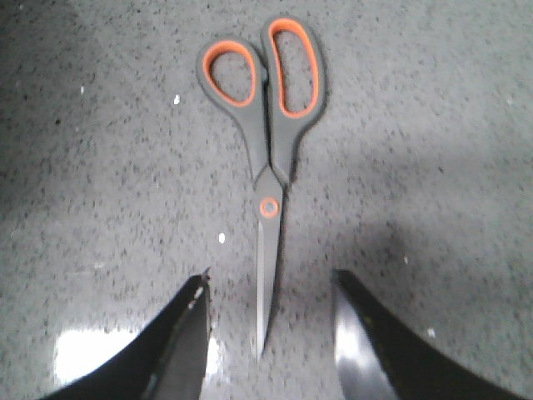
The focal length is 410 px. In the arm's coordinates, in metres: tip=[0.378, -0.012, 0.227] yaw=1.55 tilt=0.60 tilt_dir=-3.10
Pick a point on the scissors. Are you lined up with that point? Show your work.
Scissors: pixel (272, 129)
Where the gripper would land, going straight down: (280, 295)
Error right in the image ≈ -0.001 m
Error up in the image ≈ 0.096 m
Image right, in the arm's axes = (cos(yaw), sin(yaw)) = (cos(1.55), sin(1.55)) = (0.021, 1.000)
Image up, in the arm's axes = (-sin(yaw), cos(yaw)) = (-1.000, 0.021)
Move = error right × image right + error up × image up = -0.001 × (0.021, 1.000) + 0.096 × (-1.000, 0.021) = (-0.096, 0.001) m
New position = tip + move = (0.378, -0.012) + (-0.096, 0.001) = (0.282, -0.011) m
Length of the move = √((-0.096)² + 0.001²) = 0.096 m
Lined up (within 0.02 m)? 0.096 ≥ 0.02, so no
